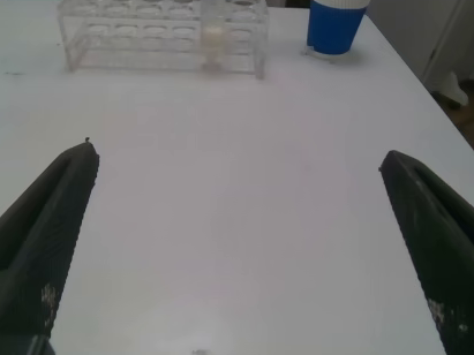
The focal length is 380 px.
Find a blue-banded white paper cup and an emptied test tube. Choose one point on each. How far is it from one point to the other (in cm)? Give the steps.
Blue-banded white paper cup: at (340, 2), depth ~ 44.2 cm
Emptied test tube: at (212, 6), depth ~ 42.5 cm
Gap across the image ~ 15.3 cm
Depth gap = 44.2 - 42.5 = 1.7 cm
Total distance = sqrt(gap across the image**2 + depth gap**2) = sqrt(15.3**2 + 1.7**2) = 15.4 cm
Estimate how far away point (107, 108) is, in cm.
39.9
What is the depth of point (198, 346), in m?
0.219
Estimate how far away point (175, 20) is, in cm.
44.2
